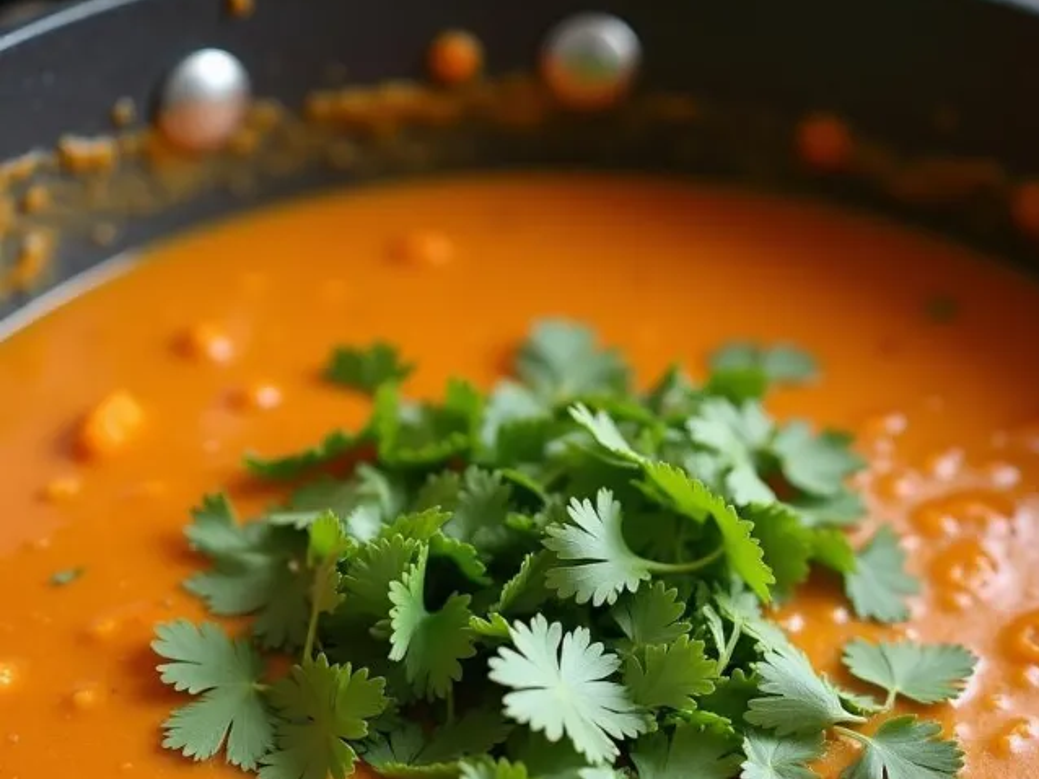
Q: Check which of the metal rivet at 204,100 and the cilantro stem at 686,564 is farther from the camera. Answer in a sentence.
A: Measured from the camera, the farther of the metal rivet at 204,100 and the cilantro stem at 686,564 is the metal rivet.
Q: I want to know how far pixel 813,404 is from the camera. (in cm) Answer in a sentence.
A: Measured from the camera, pixel 813,404 is 47.5 centimetres away.
Q: Camera distance of pixel 105,432 (cm)? Answer in a sentence.
A: Judging by eye, pixel 105,432 is 45.9 centimetres from the camera.
Q: What's the camera's distance to pixel 199,250 (cm)? Answer in a sentence.
A: The z-distance from the camera to pixel 199,250 is 50.9 centimetres.
Q: How far into the scene is pixel 881,567, counting from the camera (cm)? Answer in a sentence.
A: From the lens, pixel 881,567 is about 43.0 centimetres away.
Q: Determine the distance from the metal rivet at 204,100 to the cilantro stem at 686,564. (in cm) Answer in a sentence.
A: The distance of the metal rivet at 204,100 from the cilantro stem at 686,564 is about 14.4 centimetres.
